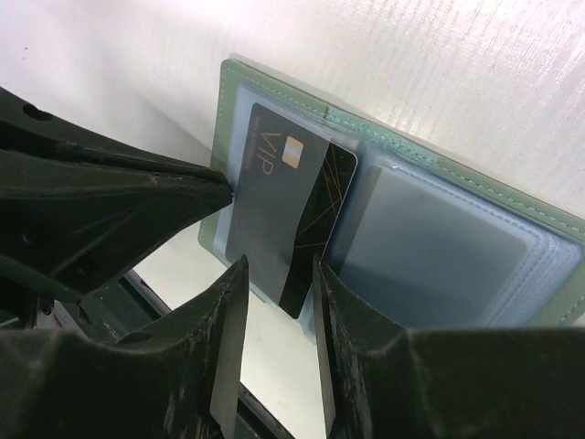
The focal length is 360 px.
The point at 454,53 and the point at 388,273: which is further from the camera? Format: JSON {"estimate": "point at 388,273"}
Please estimate how far the point at 454,53 lies from the point at 18,320. In cm, please. No need to be exact. Format: JSON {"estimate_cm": 19}
Quick check: how far is the point at 84,156 from the point at 388,273 (cm)? No need to be exact. Format: JSON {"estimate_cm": 13}
does the point at 479,221 sit closer to the lens than the point at 18,320 does
Format: JSON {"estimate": true}
